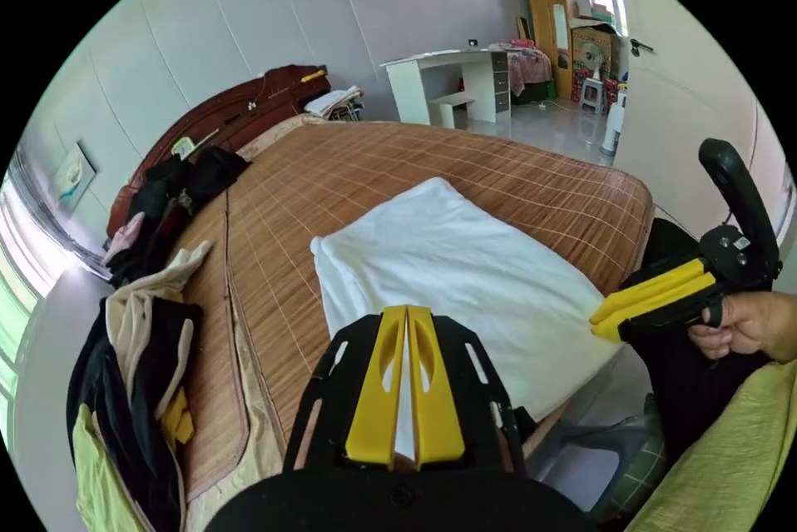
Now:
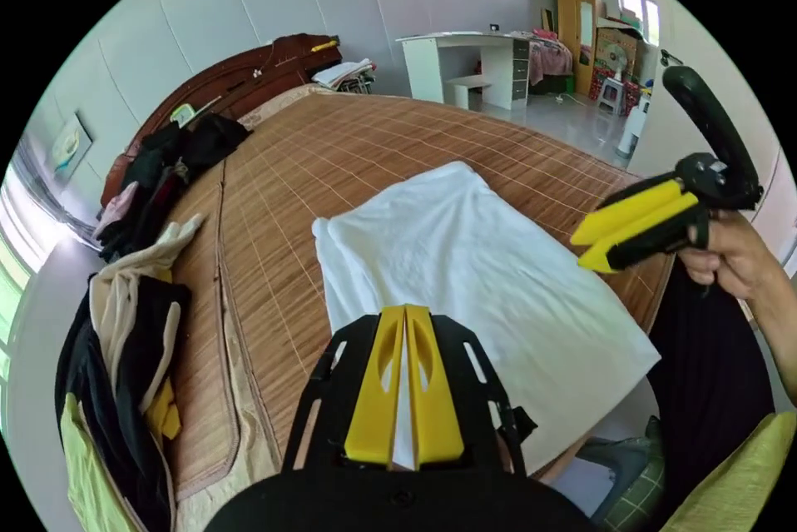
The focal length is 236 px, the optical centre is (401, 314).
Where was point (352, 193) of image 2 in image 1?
[345, 213]
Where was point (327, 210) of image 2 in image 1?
[325, 230]
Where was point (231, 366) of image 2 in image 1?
[242, 370]
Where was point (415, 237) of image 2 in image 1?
[400, 246]
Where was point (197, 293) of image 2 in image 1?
[209, 311]
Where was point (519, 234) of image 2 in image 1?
[491, 233]
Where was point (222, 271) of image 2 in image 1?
[231, 290]
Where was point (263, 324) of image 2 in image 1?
[270, 331]
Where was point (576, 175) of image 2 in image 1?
[547, 175]
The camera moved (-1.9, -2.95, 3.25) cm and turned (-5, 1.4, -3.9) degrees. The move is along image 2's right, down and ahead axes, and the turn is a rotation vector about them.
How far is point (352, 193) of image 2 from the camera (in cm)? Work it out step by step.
Same point in image 1: (345, 213)
Lens distortion: too large to triangulate
Estimated depth ~ 37.5 cm
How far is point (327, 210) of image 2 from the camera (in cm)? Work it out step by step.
Same point in image 1: (325, 230)
Lens distortion: too large to triangulate
Estimated depth ~ 36.6 cm
